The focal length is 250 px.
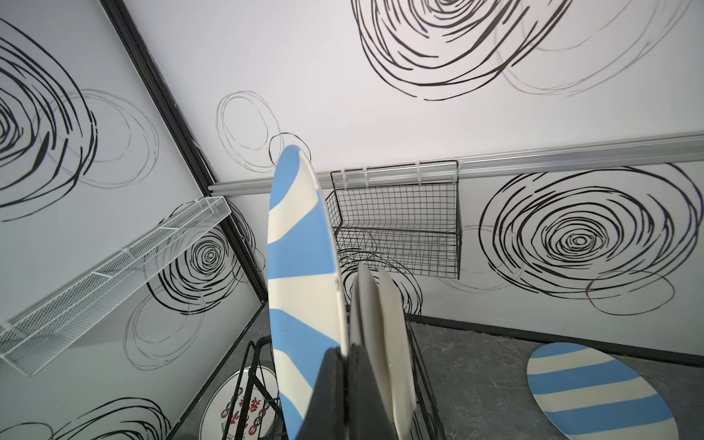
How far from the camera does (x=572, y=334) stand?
0.574 metres

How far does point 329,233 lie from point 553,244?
1.896ft

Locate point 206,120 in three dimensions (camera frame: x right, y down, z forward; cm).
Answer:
(-36.1, -24.3, 64.5)

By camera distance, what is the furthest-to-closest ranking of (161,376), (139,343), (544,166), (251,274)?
(251,274) → (161,376) → (139,343) → (544,166)

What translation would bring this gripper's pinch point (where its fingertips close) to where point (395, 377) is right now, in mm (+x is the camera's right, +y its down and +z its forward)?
(50, 95, 147)

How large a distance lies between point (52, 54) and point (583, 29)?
0.886m

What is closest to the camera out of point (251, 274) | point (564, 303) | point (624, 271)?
point (624, 271)

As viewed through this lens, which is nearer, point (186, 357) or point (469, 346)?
point (469, 346)

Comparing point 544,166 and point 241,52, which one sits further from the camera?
point 241,52

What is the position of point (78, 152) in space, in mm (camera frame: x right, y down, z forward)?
(-538, -126, 496)

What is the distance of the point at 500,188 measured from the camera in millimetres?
481

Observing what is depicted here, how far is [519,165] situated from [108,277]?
31.70 inches

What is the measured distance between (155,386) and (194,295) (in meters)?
0.214

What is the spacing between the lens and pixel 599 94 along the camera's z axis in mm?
360

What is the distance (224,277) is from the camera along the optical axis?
31.84 inches

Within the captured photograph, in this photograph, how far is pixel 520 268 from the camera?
55.0 centimetres

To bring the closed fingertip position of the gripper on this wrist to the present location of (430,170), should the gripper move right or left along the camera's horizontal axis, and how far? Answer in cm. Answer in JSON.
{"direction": "right", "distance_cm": 16.2}

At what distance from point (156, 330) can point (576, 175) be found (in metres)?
0.962

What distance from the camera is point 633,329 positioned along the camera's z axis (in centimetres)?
51.9

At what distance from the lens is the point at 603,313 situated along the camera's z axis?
528 millimetres

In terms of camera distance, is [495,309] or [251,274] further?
[251,274]

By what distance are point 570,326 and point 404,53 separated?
0.665 metres

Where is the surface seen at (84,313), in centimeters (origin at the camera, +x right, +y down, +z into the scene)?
(-47.9, 16.1, 45.3)

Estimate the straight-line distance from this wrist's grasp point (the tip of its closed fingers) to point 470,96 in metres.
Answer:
0.455

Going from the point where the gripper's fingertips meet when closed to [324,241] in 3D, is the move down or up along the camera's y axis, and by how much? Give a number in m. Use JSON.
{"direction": "up", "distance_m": 0.041}

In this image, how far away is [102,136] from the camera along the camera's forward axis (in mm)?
529

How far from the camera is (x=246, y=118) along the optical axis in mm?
599
